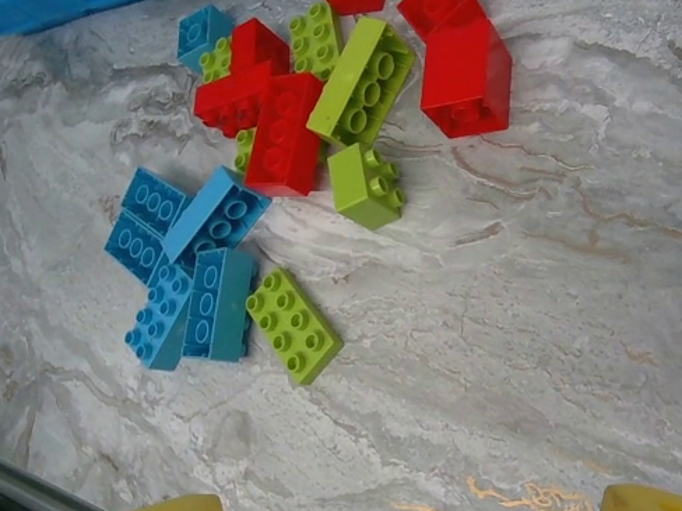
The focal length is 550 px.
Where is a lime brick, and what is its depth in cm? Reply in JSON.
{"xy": [365, 84], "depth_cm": 28.1}
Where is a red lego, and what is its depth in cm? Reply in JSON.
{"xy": [284, 161], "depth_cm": 29.2}
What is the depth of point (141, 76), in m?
0.435
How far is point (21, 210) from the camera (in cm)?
49.7
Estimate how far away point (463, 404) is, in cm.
24.8
